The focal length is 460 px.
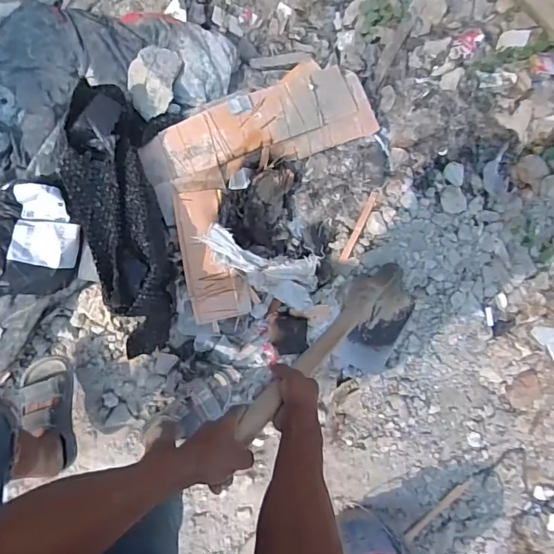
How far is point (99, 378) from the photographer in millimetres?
1194

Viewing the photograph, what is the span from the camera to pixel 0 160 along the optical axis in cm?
102.5

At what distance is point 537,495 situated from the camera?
4.727ft

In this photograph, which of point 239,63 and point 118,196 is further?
point 239,63

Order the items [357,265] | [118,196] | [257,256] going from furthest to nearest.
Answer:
[357,265] > [257,256] > [118,196]

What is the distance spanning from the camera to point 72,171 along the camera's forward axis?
3.001 ft

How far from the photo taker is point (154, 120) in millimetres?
1050

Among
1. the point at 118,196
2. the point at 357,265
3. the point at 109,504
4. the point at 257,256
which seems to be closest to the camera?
the point at 109,504

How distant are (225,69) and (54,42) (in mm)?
383

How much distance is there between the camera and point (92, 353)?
1179mm

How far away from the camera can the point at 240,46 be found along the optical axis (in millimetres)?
1128

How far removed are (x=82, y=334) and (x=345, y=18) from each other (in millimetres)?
1066

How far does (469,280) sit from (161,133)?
90.6 cm

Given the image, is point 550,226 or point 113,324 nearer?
point 113,324

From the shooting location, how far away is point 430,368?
1.298 m

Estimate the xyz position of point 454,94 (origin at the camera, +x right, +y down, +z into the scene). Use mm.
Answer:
(483, -495, 1242)

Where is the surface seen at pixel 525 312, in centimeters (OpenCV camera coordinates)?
(72.9, 10.3, 134.4)

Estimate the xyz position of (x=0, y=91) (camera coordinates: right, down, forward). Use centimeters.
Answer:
(-63.1, -42.3, 104.4)

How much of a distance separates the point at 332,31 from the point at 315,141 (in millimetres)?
326

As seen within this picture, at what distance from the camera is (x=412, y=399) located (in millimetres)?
1300

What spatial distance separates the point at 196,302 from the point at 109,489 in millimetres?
706

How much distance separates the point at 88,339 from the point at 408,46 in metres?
1.148

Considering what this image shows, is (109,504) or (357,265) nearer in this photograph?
(109,504)
